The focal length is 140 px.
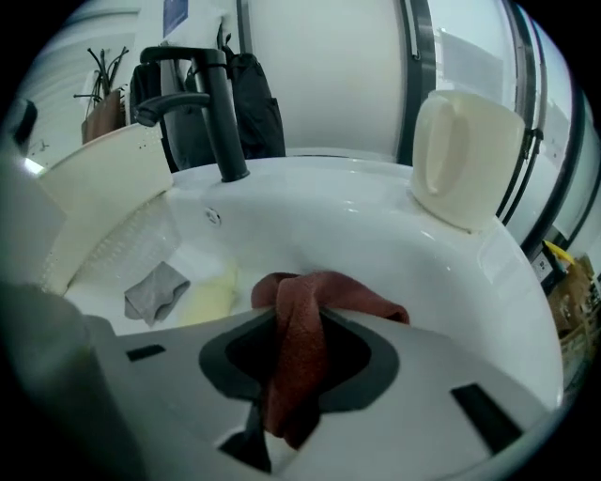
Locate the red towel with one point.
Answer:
[298,347]

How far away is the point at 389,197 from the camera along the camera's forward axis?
0.386 ft

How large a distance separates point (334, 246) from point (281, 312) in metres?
0.075

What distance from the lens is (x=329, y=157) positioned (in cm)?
18.9

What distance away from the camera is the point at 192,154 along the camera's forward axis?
0.335 m

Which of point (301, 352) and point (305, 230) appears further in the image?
point (305, 230)

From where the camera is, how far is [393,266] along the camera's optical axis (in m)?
0.109

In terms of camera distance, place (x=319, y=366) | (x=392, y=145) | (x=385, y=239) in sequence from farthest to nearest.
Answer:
(x=392, y=145), (x=385, y=239), (x=319, y=366)

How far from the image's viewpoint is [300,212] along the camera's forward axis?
130mm

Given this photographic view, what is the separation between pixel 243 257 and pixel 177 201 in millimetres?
164

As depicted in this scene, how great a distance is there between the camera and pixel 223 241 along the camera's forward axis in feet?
0.647

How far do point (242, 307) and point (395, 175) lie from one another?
25.9 centimetres

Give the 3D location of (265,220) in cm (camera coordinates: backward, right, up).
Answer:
(-15.1, -3.8, 2.0)

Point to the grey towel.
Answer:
[158,291]

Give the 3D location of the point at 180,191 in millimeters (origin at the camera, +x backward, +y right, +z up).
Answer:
(-206, -217, 86)

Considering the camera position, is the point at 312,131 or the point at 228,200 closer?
the point at 228,200

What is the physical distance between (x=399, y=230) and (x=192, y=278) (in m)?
0.293

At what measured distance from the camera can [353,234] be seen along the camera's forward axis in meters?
0.118

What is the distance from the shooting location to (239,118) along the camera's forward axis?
33.0cm
